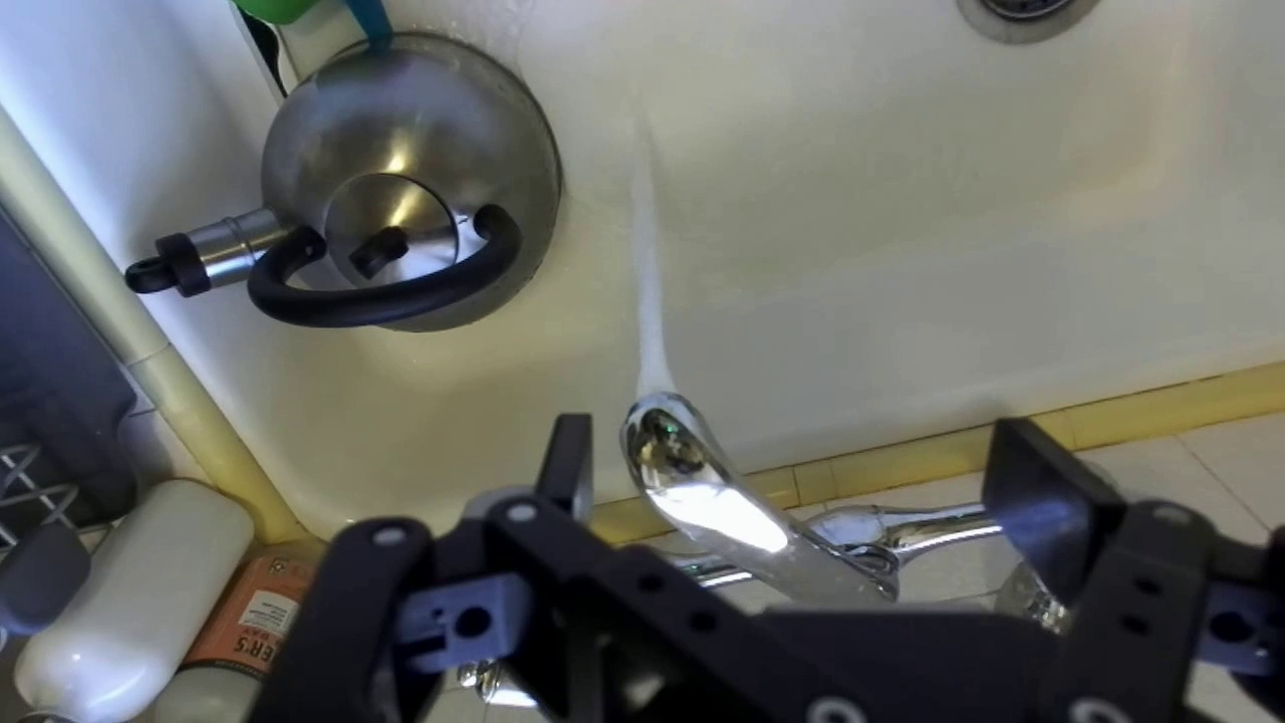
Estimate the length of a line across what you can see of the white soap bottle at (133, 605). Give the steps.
Physical size ≈ 6.4 cm
Endpoints: (90, 573), (187, 647)
Size in the image = √((187 - 90)² + (647 - 573)²) = 122 px
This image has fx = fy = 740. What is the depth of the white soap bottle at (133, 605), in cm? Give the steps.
Distance from the camera = focal length · physical size / size in the image = 740 · 6.4 / 122 = 38.8 cm
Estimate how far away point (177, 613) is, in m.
0.413
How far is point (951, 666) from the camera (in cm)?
8.6
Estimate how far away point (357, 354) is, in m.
0.591
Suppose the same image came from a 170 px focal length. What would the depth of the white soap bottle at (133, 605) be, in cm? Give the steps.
Distance from the camera = focal length · physical size / size in the image = 170 · 6.4 / 122 = 8.9 cm
